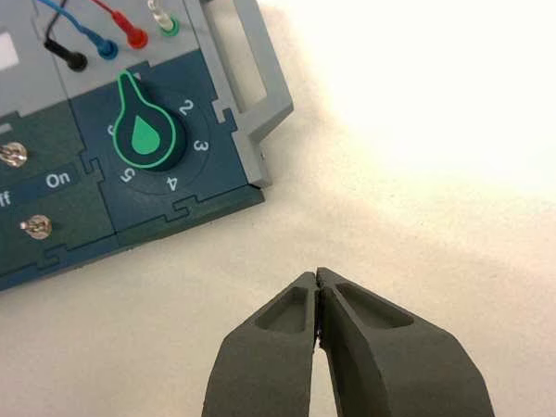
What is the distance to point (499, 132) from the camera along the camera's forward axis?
33.9cm

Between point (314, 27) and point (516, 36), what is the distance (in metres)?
0.18

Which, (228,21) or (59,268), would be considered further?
(228,21)

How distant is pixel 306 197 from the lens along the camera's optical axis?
352 millimetres

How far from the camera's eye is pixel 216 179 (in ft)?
0.89

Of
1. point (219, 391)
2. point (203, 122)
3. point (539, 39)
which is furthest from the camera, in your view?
point (539, 39)

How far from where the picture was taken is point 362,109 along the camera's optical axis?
0.35 metres

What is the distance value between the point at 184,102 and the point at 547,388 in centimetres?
38.8

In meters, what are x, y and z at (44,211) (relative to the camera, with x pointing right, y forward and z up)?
(-0.163, 0.282, -0.002)

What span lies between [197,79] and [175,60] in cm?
2.0

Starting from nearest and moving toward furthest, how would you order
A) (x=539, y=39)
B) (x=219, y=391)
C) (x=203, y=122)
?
(x=219, y=391) → (x=203, y=122) → (x=539, y=39)

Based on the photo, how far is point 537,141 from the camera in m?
0.34

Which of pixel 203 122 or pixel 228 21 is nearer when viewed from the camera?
pixel 203 122

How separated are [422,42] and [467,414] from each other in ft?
1.13

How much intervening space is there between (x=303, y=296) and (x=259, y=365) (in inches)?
1.49

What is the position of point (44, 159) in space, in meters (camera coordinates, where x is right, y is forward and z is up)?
(-0.163, 0.281, 0.034)

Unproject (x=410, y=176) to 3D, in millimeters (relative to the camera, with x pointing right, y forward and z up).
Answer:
(117, 345, 28)

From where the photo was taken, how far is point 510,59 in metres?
0.34

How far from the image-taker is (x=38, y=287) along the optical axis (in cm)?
37.2

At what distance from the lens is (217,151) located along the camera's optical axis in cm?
27.1

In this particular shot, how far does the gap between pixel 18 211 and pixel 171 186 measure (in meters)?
0.11

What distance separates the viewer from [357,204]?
34.9 centimetres

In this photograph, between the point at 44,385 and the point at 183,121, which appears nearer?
the point at 183,121
